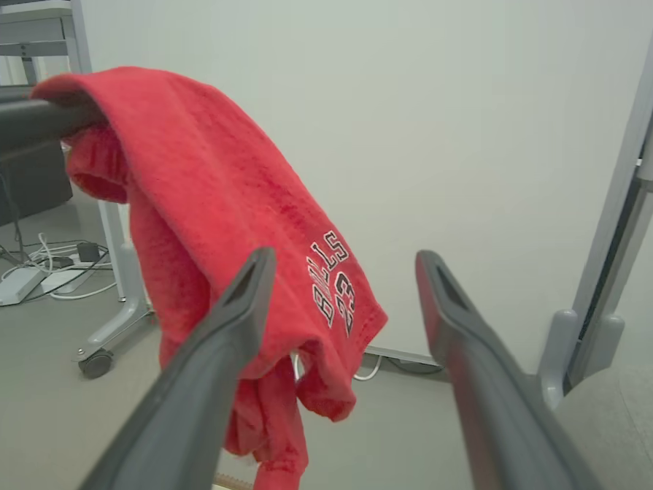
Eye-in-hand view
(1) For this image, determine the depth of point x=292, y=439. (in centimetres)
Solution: 18.3 cm
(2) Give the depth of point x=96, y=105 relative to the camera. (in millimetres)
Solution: 139 mm
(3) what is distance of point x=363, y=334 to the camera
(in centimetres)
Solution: 24.1 cm
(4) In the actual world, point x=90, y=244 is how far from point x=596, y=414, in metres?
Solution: 1.464 m
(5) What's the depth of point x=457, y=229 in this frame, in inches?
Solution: 24.6 in
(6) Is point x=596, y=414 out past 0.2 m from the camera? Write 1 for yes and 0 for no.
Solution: 1
